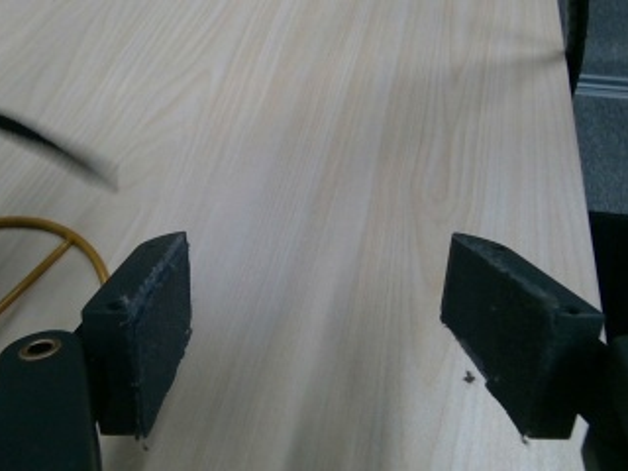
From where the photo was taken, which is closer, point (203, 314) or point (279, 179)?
point (203, 314)

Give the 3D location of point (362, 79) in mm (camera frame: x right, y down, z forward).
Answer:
(32, -105, 290)

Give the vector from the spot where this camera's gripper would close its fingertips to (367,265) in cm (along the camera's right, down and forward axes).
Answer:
(2.5, 0.7, 9.6)

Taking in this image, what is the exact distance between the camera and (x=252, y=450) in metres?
0.17

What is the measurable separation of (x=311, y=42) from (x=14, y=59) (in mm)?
240

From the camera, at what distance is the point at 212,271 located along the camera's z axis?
0.21 metres

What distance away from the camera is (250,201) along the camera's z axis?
0.771 feet

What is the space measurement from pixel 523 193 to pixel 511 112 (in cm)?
6.3

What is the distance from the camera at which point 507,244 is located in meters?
0.21

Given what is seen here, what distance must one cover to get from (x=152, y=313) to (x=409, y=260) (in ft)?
0.51

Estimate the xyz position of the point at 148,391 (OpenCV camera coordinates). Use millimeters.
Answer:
(-30, 28, 74)

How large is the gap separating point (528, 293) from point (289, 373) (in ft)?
0.41

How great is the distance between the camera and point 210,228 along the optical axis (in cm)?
22.5

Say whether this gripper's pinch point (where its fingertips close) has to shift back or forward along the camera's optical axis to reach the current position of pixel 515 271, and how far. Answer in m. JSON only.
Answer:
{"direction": "back", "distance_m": 0.029}

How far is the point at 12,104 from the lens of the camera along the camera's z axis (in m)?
0.29

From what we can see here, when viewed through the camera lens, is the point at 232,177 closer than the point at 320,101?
Yes

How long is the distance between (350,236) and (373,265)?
20mm

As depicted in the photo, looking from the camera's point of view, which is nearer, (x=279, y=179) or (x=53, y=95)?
(x=279, y=179)

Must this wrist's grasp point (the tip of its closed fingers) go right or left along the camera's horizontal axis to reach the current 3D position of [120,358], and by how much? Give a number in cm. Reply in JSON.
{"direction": "left", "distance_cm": 3.3}

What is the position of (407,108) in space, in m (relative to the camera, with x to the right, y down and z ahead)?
(0.058, -0.079, 0.272)

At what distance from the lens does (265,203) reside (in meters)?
0.23

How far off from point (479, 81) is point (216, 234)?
19.7cm

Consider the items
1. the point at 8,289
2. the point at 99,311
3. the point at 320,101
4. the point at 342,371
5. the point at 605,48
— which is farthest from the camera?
the point at 605,48

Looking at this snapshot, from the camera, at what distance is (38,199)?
242mm

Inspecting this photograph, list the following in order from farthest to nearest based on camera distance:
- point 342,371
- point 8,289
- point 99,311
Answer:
1. point 8,289
2. point 342,371
3. point 99,311

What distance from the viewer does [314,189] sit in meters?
0.24

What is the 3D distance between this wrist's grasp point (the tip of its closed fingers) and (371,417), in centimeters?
8.9
